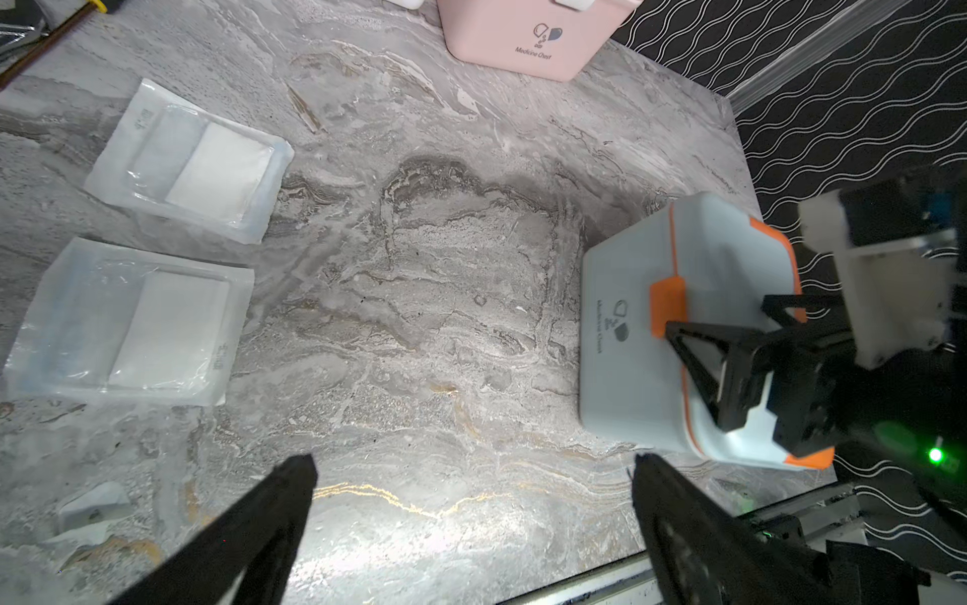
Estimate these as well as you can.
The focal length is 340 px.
how far to the white gauze packet at (189, 167) from the fingertips
a: 190 mm
b: 309 mm
c: 71 mm
d: 116 mm
b
